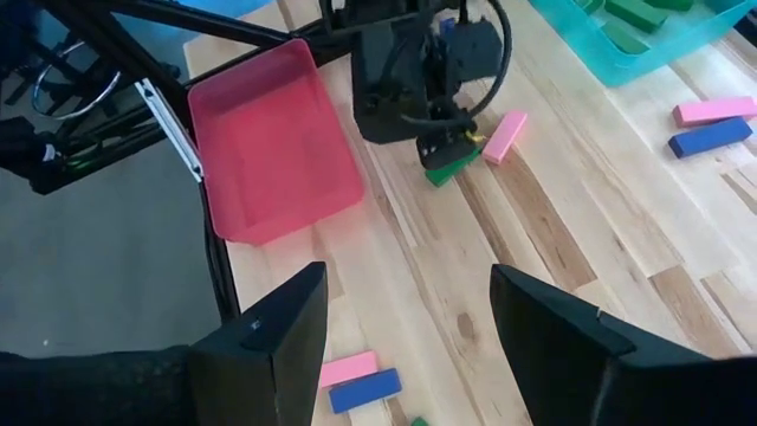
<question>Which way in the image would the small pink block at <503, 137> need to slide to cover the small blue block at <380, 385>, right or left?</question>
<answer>Left.</answer>
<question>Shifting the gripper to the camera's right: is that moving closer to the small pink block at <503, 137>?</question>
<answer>Yes.</answer>
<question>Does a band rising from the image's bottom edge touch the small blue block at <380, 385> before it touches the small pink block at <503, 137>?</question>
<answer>Yes.</answer>
